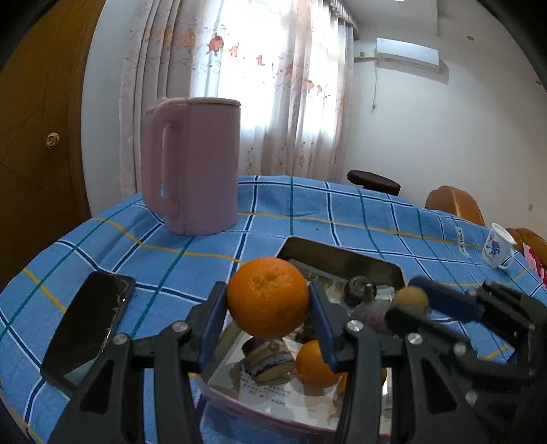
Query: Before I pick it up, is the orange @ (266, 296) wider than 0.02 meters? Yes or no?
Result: yes
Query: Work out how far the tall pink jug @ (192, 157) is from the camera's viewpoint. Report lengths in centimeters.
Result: roughly 27.0 centimeters
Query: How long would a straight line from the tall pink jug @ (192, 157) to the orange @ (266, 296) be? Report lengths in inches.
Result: roughly 9.7 inches
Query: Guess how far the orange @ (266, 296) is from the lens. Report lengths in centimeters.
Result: roughly 9.7 centimeters
